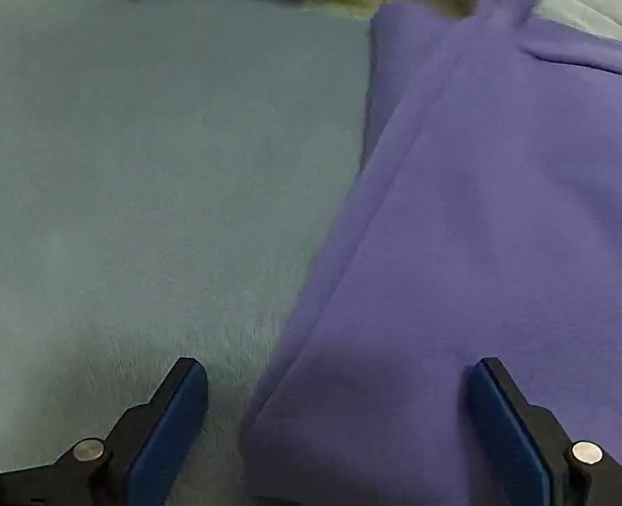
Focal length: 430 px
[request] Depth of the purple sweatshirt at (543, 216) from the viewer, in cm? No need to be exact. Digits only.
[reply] 13
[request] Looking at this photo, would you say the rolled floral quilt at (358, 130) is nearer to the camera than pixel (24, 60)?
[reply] Not in frame.
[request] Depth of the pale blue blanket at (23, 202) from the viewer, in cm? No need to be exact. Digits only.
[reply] 13
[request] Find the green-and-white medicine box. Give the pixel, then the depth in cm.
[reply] Not found.
